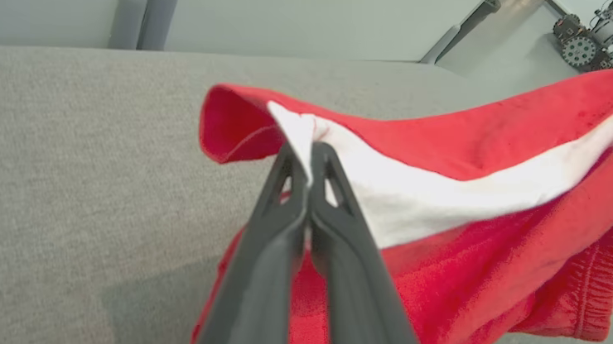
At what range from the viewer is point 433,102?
51.3 cm

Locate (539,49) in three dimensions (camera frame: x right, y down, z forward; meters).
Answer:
(1.613, -0.850, 2.744)

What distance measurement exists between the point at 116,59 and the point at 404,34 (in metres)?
0.857

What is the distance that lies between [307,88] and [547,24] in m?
3.602

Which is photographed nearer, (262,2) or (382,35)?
(262,2)

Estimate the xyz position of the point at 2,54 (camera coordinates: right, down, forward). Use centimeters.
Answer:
(-20.6, -7.9, 25.6)

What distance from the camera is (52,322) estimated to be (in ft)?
0.598

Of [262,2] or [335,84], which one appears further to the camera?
[262,2]

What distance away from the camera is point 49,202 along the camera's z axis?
0.210 metres

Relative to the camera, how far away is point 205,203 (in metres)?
0.256

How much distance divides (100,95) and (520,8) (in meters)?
3.658

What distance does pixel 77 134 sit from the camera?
0.240 metres

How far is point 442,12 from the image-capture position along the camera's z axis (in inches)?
40.15

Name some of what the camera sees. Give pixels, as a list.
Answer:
- garment (494, 195)

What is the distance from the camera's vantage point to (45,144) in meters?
0.226

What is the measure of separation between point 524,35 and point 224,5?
280.5 centimetres

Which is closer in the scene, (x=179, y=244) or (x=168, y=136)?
(x=179, y=244)

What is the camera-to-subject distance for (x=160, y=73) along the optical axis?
0.315 metres
